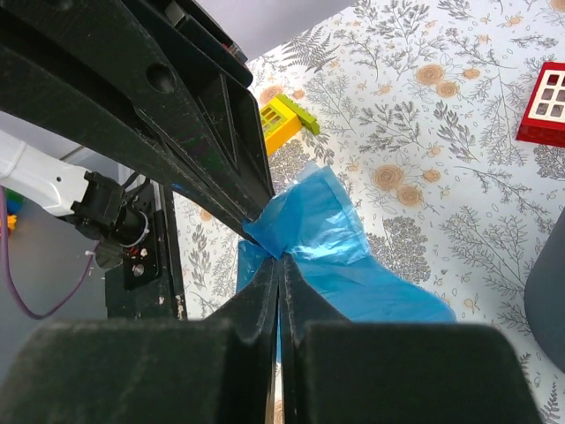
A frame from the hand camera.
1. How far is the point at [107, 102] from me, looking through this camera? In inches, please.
4.6 in
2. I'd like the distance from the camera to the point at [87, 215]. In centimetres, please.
47.5 cm
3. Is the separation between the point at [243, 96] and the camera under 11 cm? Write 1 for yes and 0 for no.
0
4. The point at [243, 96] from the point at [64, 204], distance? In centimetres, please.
39.3 cm
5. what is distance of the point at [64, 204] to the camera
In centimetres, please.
45.2 cm
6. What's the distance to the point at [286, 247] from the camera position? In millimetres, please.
145 mm
